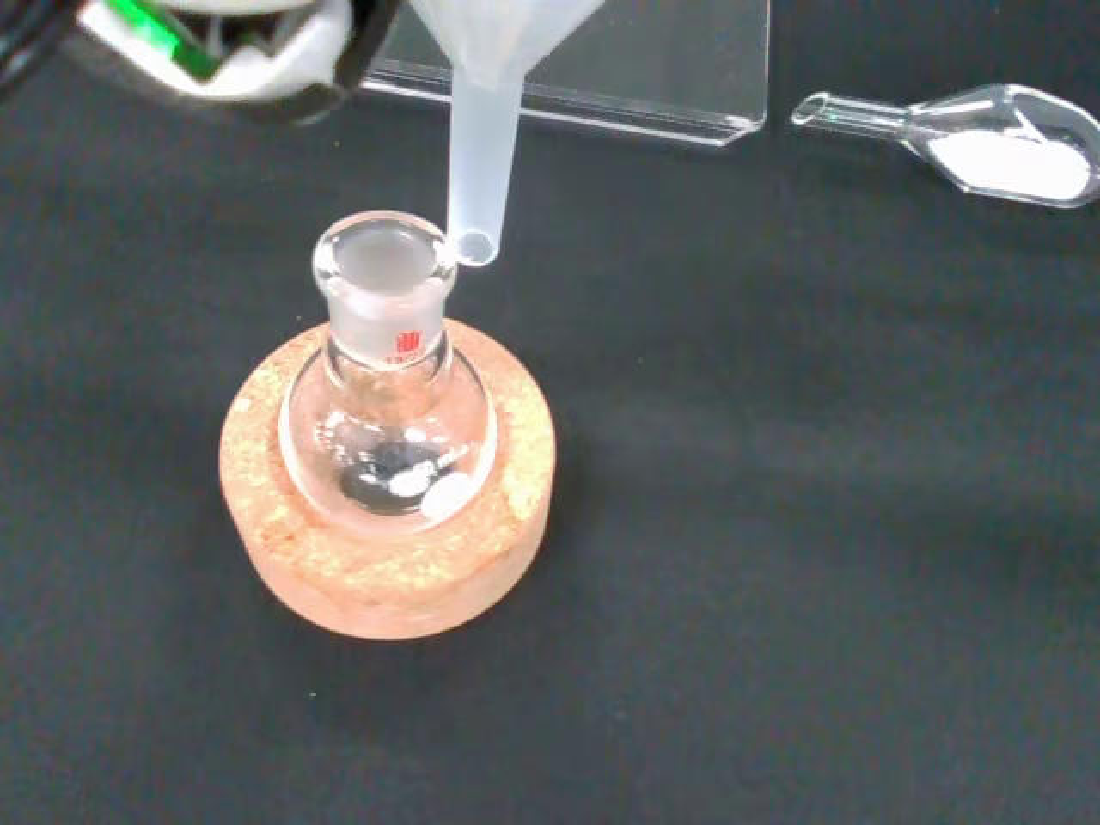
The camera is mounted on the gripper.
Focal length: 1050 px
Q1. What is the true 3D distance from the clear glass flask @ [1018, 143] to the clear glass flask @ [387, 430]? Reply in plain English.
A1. My estimate is 9.8 inches.

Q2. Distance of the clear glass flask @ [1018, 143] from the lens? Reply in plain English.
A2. Somewhere near 14.1 inches.

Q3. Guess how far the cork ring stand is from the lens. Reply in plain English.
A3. Approximately 9.1 inches.

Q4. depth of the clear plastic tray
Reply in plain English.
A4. Close to 14.6 inches.

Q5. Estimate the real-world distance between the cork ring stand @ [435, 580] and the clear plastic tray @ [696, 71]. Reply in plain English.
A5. Estimated: 8.8 inches.

